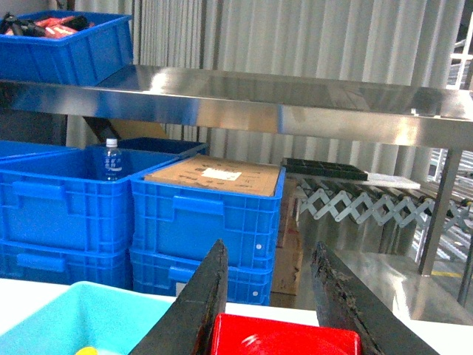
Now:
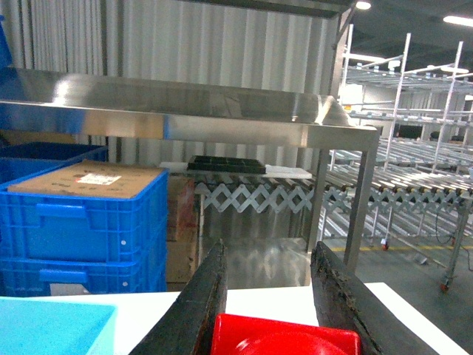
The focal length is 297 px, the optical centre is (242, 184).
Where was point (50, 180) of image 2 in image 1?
[176, 172]
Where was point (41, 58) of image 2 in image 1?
[145, 58]
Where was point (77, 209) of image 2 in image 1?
[214, 205]
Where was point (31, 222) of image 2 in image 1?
[164, 214]
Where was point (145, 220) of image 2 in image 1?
[276, 223]
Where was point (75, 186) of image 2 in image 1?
[202, 180]
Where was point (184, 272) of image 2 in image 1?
[288, 282]
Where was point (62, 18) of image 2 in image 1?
[167, 20]
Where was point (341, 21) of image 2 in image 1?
out of view
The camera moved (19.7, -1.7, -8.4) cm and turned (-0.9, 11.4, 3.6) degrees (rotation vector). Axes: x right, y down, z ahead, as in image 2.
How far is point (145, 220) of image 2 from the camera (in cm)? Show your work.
Match in image 1: (276, 223)
Lens distortion: small
Corrected for the turn = (276, 223) rotated by (0.9, -11.4, -3.6) degrees = (219, 218)
Parallax in x = 219 - 145 = 74 px
Pixels from centre = 219 - 242 = -23 px
Depth = (focal length · move right - pixels from centre · move ahead) / parallax = (297 · 19.7 - (-23) · (-8.4)) / 74 = (5850.9 - 193.2) / 74 = 5657.7 / 74 = 76.5 cm
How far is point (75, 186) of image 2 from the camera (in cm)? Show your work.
Match in image 1: (202, 180)
Lens distortion: small
Corrected for the turn = (202, 180) rotated by (0.9, -11.4, -3.6) degrees = (139, 180)
Parallax in x = 139 - 75 = 64 px
Pixels from centre = 139 - 242 = -103 px
Depth = (focal length · move right - pixels from centre · move ahead) / parallax = (297 · 19.7 - (-103) · (-8.4)) / 64 = (5850.9 - 865.2) / 64 = 4985.7 / 64 = 77.9 cm
